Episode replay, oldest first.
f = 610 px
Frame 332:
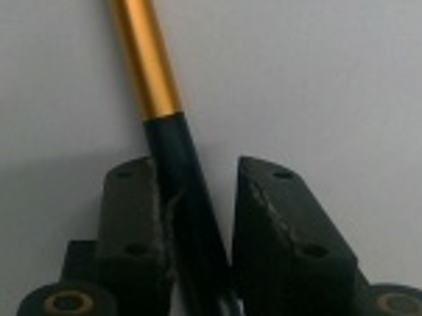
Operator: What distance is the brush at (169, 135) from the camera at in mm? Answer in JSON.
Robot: {"result_mm": 107}
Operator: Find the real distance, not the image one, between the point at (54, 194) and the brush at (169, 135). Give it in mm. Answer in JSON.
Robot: {"result_mm": 24}
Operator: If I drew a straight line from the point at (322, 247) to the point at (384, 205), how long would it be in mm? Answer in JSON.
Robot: {"result_mm": 55}
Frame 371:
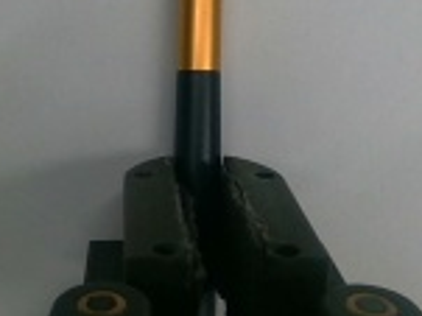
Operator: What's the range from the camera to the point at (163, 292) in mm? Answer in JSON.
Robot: {"result_mm": 74}
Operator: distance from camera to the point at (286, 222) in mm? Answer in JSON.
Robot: {"result_mm": 80}
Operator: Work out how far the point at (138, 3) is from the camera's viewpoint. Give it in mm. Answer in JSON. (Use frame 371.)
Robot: {"result_mm": 110}
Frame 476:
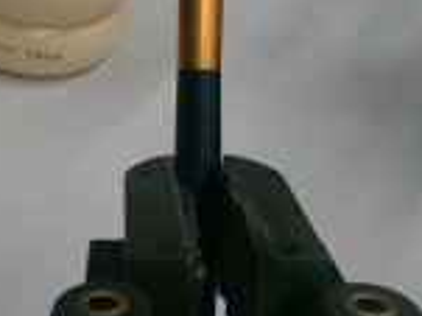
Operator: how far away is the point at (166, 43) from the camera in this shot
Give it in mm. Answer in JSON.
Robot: {"result_mm": 370}
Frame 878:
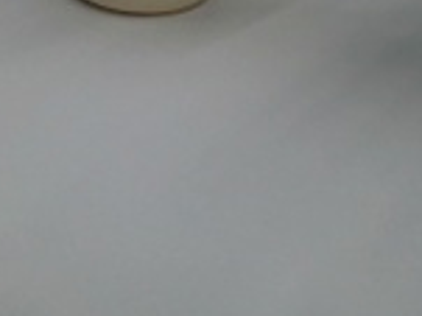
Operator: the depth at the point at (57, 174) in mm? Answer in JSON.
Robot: {"result_mm": 253}
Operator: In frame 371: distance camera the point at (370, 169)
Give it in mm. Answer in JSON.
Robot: {"result_mm": 120}
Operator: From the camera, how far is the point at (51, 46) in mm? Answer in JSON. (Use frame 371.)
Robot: {"result_mm": 108}
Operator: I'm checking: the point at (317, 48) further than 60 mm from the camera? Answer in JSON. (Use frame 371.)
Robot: {"result": true}
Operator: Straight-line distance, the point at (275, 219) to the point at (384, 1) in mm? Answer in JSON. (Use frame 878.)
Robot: {"result_mm": 240}
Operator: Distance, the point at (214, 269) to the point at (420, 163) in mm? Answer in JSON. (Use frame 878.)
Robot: {"result_mm": 124}
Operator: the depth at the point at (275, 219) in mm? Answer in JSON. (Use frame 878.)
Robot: {"result_mm": 251}
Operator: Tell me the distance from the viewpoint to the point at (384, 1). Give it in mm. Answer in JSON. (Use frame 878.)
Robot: {"result_mm": 430}
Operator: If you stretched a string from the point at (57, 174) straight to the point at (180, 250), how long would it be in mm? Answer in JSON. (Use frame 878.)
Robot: {"result_mm": 64}
